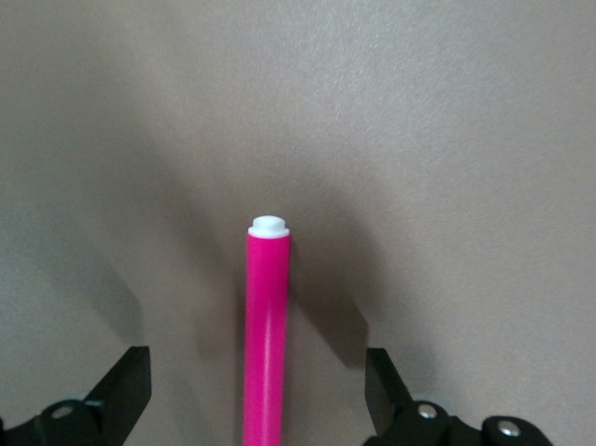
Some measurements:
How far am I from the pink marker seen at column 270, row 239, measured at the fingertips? 62 mm
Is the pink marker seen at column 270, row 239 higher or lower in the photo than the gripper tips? higher
